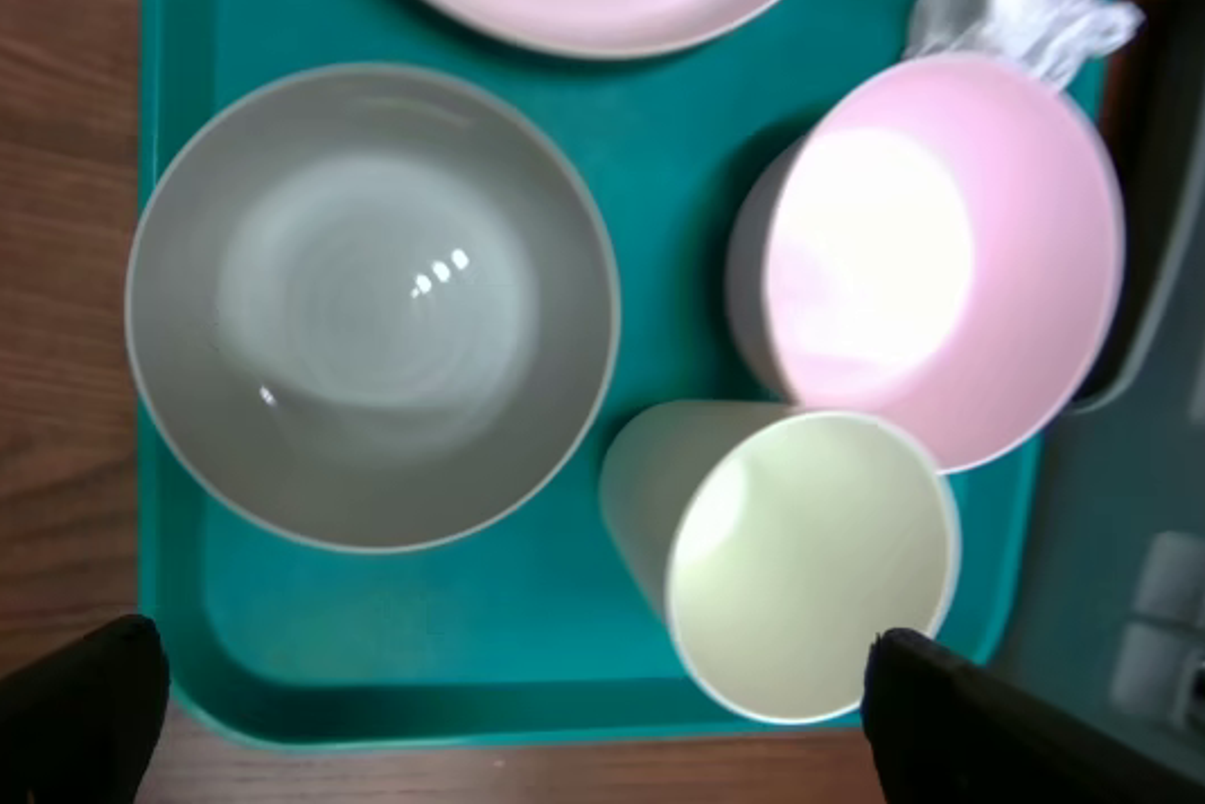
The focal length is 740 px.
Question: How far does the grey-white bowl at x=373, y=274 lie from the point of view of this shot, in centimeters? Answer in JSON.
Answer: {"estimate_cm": 22.0}

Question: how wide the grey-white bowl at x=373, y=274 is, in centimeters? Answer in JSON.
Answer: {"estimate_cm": 11.8}

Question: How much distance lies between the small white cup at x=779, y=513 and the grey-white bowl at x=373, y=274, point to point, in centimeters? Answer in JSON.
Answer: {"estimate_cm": 14.8}

